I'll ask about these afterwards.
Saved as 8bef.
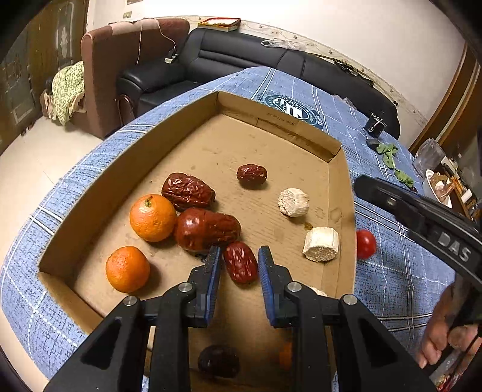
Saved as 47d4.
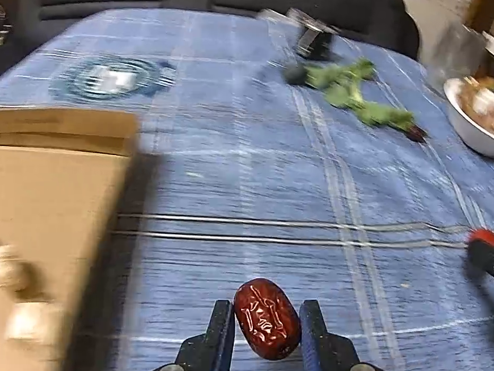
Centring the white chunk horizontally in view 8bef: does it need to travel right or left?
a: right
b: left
b
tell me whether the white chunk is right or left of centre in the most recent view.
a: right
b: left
b
